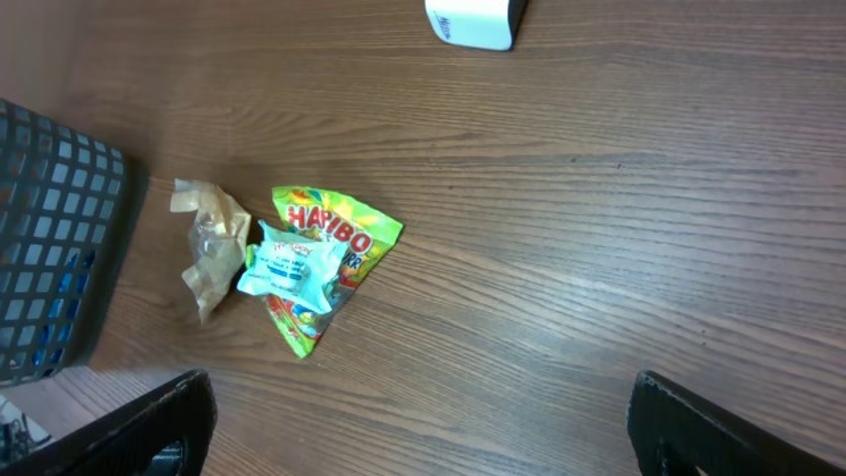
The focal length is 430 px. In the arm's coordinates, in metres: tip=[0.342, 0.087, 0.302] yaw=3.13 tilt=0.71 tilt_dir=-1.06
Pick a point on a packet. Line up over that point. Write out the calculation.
Packet: at (292, 263)
Spot straight below the gripper: (559, 331)
Gap right in the image ≈ -0.232 m
Gap up in the image ≈ 0.060 m
Image right, in the arm's axes = (cos(yaw), sin(yaw)) = (cos(3.13), sin(3.13)) = (-1.000, 0.012)
Image up, in the arm's axes = (-sin(yaw), cos(yaw)) = (-0.012, -1.000)
Move = gap right × image right + gap up × image up = -0.232 × (-1.000, 0.012) + 0.060 × (-0.012, -1.000) = (0.231, -0.063) m
New position = tip + move = (0.342, 0.087) + (0.231, -0.063) = (0.573, 0.024) m
Distance to move = √(0.231² + (-0.063)²) = 0.239 m
Lined up already (within 0.02 m)? 0.239 ≥ 0.02, so no
